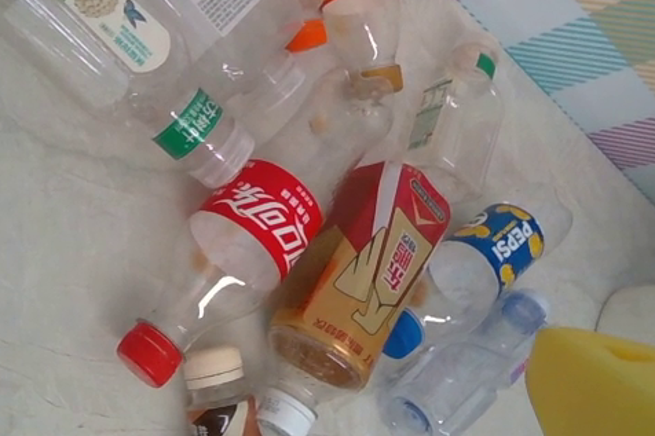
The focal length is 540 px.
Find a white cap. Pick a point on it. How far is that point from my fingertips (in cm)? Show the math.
Where the fingertips would meet: at (256, 358), depth ≈ 9.3 cm
White cap: at (282, 413), depth ≈ 28.8 cm
Ahead = object depth − fingertip depth = 28.8 − 9.3 = 19.5 cm
Right of the fingertips ≈ 1.5 cm
Down from the fingertips ≈ 10.3 cm
Distance = √(ahead² + right² + down²) = √(19.5² + 1.5² + 10.3²) = 22.1 cm
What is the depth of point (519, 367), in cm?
39.1
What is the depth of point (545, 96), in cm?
60.7
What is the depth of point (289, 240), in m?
0.292
